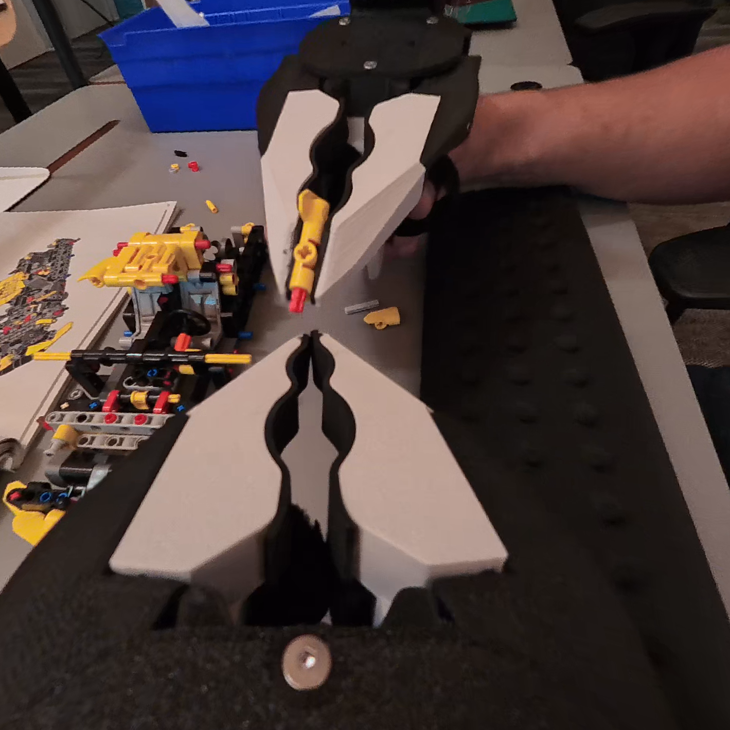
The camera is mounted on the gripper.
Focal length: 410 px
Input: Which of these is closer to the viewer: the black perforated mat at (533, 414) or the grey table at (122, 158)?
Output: The black perforated mat
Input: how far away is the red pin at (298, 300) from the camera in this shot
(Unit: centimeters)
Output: 13.5 centimeters
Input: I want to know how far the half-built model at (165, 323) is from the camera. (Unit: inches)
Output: 8.8 inches
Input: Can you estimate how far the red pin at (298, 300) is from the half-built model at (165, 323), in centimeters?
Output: 12.7 centimeters
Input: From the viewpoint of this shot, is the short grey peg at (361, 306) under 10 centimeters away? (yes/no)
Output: No
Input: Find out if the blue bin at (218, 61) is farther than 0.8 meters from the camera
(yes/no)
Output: No
